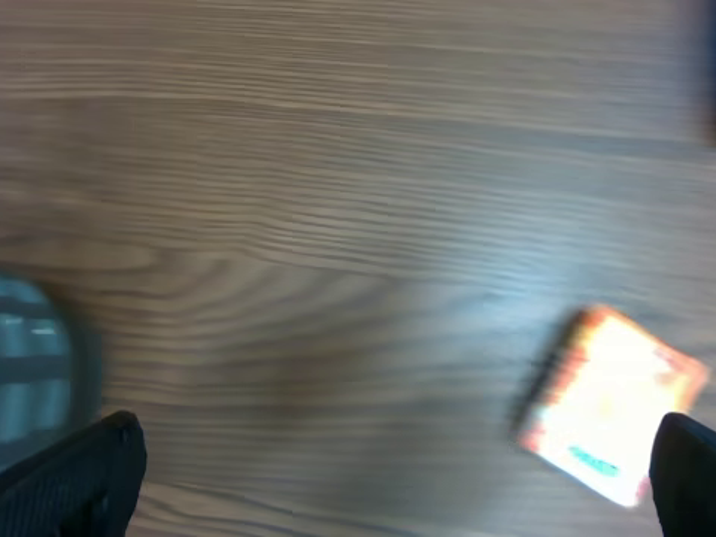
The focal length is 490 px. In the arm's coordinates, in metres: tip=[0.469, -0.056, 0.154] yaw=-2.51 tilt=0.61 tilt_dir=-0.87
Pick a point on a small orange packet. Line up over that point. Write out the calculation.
Small orange packet: pixel (624, 381)
Going straight down, the gripper lands at: (401, 382)
Offset right in the image ≈ 0.100 m
Offset up in the image ≈ 0.004 m
Image right, in the arm's axes = (cos(yaw), sin(yaw)) = (cos(-2.51), sin(-2.51)) = (-0.807, -0.590)
Image up, in the arm's axes = (-sin(yaw), cos(yaw)) = (0.590, -0.807)
Move = offset right · image right + offset up · image up = 0.100 · (-0.807, -0.590) + 0.004 · (0.590, -0.807) = (-0.078, -0.062) m
New position = tip + move = (0.469, -0.056) + (-0.078, -0.062) = (0.391, -0.118) m
Distance to move = √((-0.078)² + (-0.062)²) = 0.100 m
Lined up before moving (within 0.02 m)? 0.100 ≥ 0.02, so no
